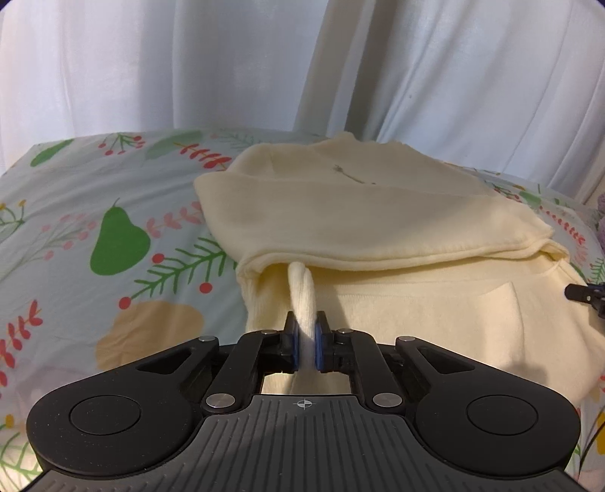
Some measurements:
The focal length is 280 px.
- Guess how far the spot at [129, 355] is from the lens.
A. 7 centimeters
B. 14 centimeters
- B.
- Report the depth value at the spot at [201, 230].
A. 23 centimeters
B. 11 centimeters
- A.
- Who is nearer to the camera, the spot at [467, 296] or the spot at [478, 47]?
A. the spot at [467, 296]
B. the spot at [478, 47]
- A.
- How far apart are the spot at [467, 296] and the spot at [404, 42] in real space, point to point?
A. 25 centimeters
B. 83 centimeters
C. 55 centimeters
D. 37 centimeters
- D.
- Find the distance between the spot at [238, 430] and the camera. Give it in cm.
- 5 centimeters.
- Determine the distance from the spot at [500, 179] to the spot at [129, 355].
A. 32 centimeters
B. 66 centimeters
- B.
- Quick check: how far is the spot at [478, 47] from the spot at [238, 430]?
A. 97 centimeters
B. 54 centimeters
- B.
